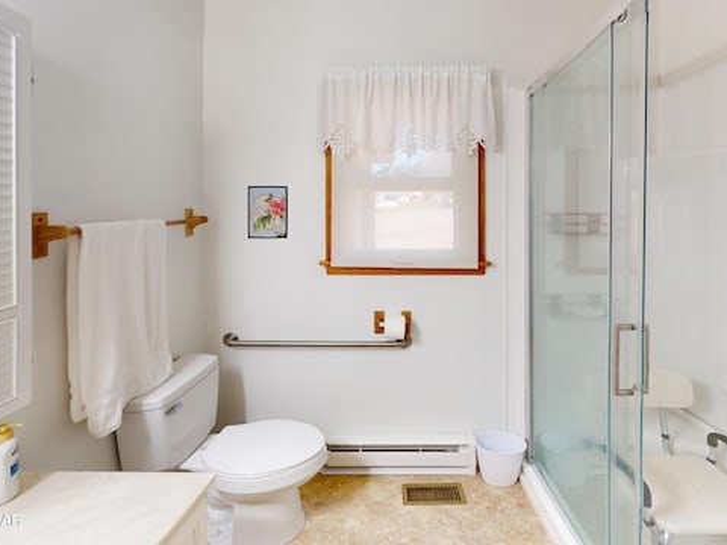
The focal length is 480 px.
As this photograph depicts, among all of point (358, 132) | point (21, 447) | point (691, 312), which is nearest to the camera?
point (21, 447)

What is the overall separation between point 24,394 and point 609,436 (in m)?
1.69

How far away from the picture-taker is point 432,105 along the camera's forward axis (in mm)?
2376

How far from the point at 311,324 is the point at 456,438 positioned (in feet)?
3.14

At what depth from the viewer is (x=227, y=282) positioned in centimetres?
260

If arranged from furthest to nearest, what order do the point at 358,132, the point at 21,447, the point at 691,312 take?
the point at 358,132, the point at 691,312, the point at 21,447

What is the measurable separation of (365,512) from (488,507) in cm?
55

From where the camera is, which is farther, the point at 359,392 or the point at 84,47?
the point at 359,392

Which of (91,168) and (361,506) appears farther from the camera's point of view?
(361,506)

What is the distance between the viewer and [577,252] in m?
1.79

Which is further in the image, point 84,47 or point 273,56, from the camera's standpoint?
point 273,56

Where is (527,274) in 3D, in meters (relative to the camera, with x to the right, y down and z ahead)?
(0.84, 0.01, 2.40)

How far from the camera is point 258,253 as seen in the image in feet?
8.46

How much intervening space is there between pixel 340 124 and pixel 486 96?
0.75 m

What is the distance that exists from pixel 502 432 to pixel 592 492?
2.63 feet

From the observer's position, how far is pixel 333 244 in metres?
2.51

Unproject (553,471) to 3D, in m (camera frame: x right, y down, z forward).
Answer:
(0.84, 0.88, 2.06)

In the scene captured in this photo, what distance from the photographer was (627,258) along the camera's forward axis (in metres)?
1.40

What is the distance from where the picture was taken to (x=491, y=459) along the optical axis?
7.52ft

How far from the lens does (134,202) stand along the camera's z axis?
201 cm

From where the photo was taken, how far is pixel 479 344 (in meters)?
2.49

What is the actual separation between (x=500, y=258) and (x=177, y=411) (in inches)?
64.4

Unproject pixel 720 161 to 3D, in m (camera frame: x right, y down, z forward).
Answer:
(1.39, -0.43, 1.77)
